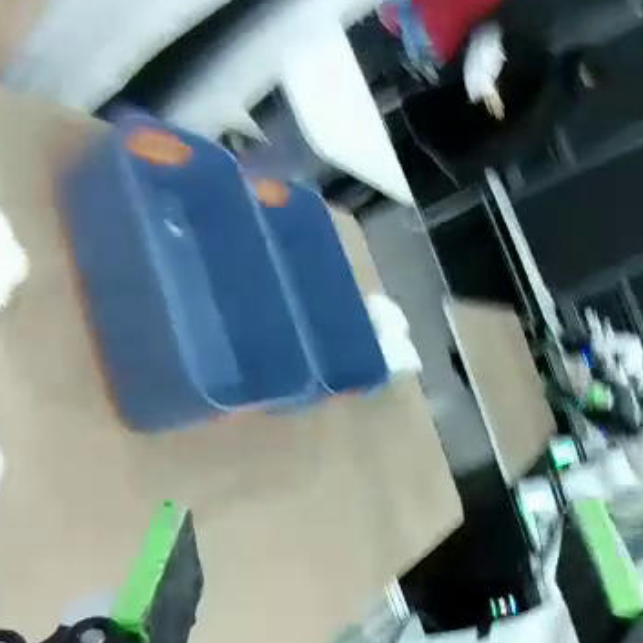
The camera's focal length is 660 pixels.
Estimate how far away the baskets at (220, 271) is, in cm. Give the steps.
Real size ≈ 29.5 cm
Opposite edges: (185, 130), (255, 409)
Apparent size = √((255 − 185)² + (409 − 130)²) = 288 px
Distance = focal length × real size / apparent size = 660 × 29.5 / 288 = 67.6 cm
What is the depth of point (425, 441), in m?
1.130
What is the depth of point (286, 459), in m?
0.732
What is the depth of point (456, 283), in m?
5.307
